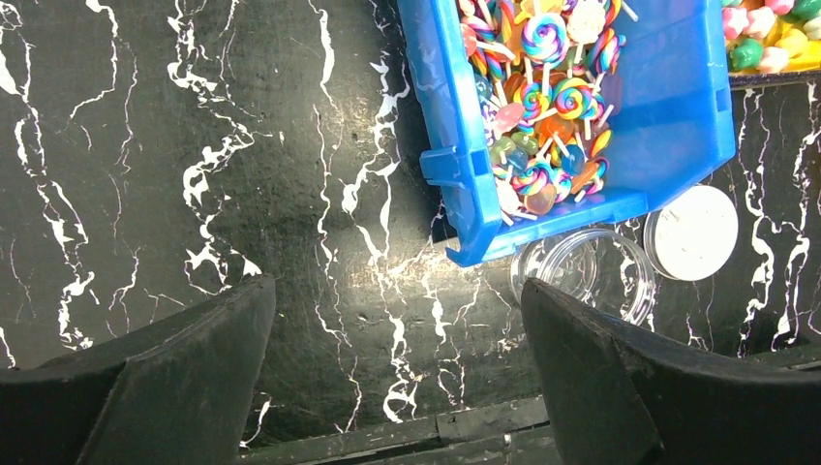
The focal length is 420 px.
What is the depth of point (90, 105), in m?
0.267
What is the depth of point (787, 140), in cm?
36.7
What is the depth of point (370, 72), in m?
0.295
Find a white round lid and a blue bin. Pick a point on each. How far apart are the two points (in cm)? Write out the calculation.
White round lid: pixel (696, 228), depth ≈ 35.0 cm
Blue bin: pixel (674, 135), depth ≈ 25.1 cm
Offset across the image ≈ 10.0 cm
Depth offset = 35.0 - 25.1 = 9.9 cm
Distance = √(offset across the image² + depth offset²) = √(10.0² + 9.9²) = 14.1 cm
